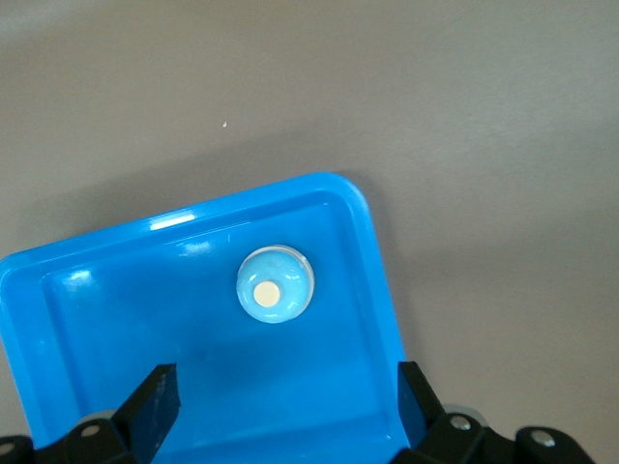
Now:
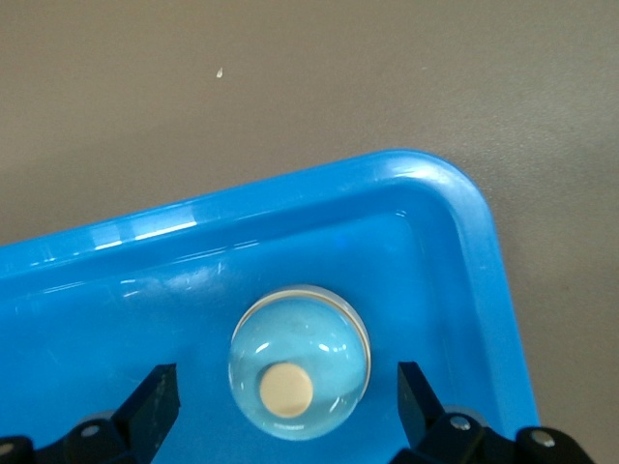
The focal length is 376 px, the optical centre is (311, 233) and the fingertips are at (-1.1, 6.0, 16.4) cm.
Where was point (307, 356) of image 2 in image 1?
[278, 279]
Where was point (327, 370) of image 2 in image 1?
[288, 286]
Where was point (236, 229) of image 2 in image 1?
[237, 215]
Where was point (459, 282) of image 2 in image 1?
[354, 240]
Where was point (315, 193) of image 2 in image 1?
[278, 196]
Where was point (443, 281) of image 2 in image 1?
[349, 240]
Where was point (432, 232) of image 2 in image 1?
[342, 214]
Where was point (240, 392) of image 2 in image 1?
[243, 297]
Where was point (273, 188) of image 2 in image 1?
[255, 194]
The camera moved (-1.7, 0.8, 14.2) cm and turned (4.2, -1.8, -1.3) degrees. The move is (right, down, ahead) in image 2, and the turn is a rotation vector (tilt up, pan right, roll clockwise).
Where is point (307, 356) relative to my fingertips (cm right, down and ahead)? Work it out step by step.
Same point in image 1: (278, 279)
Lens distortion: small
Corrected for the turn = (278, 279) rotated by (-4.2, 1.8, 1.3) degrees = (288, 307)
Shift in y = 307 - 356 = -49 px
Pixels from centre = 307 - 233 = 74 px
Depth = (focal length × move down - pixels from centre × move ahead) / shift = (376 × 0.8 - 74 × 14.2) / (-49) = (300.8 - 1050.8) / (-49) = -750 / (-49) = 15.3 cm
Right of the camera = (x - centre x) × depth / focal length = (307 - 311) × 15.3 / 376 = -0.2 cm
Down from the camera = (y - centre y) × depth / focal length = (356 - 233) × 15.3 / 376 = 5.0 cm
Offset = (right, down, depth) - fingertips = (-0.2, 5.0, 15.3) - (-1.1, 6.0, 16.4) = (0.9, -1.0, -1.1) cm
Between the fingers? maybe
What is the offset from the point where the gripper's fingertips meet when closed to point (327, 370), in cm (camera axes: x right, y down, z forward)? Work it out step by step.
Same point in image 1: (288, 286)
Lens distortion: small
Corrected for the turn = (288, 286) rotated by (-4.2, 1.8, 1.3) degrees = (298, 314)
Shift in y = 314 - 370 = -56 px
Pixels from centre = 314 - 233 = 81 px
Depth = (focal length × move down - pixels from centre × move ahead) / shift = (376 × 0.8 - 81 × 14.2) / (-56) = (300.8 - 1150.2) / (-56) = -849.4 / (-56) = 15.2 cm
Right of the camera = (x - centre x) × depth / focal length = (327 - 311) × 15.2 / 376 = 0.6 cm
Down from the camera = (y - centre y) × depth / focal length = (370 - 233) × 15.2 / 376 = 5.5 cm
Offset = (right, down, depth) - fingertips = (0.6, 5.5, 15.2) - (-1.1, 6.0, 16.4) = (1.7, -0.5, -1.2) cm
Between the fingers? yes
